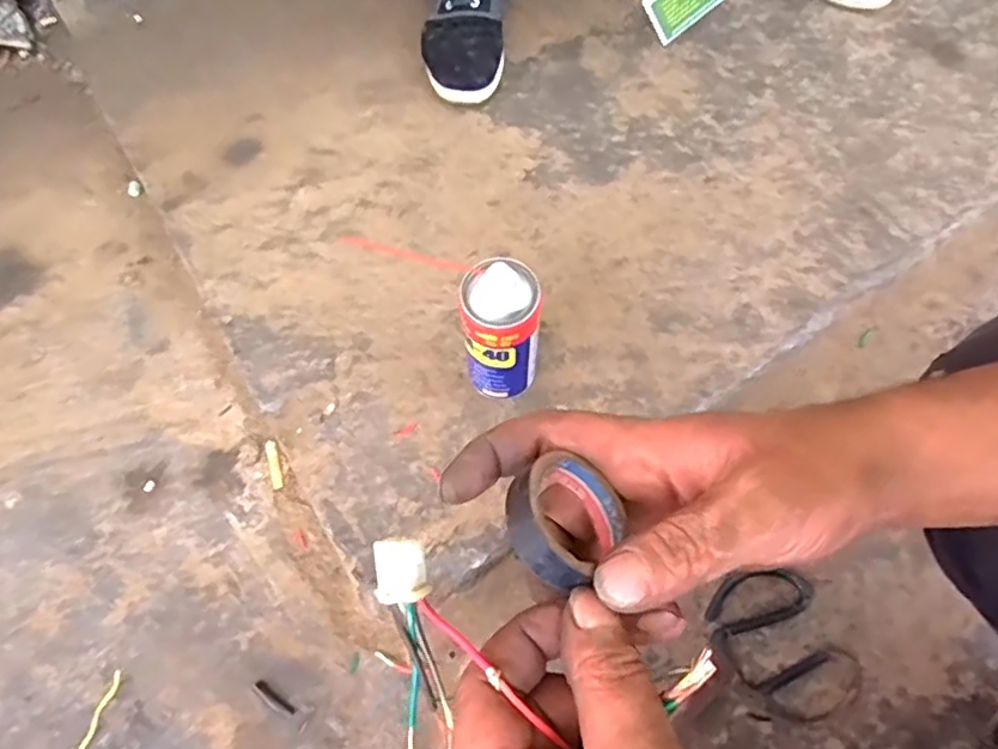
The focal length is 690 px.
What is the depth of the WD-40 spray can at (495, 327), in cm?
58.9
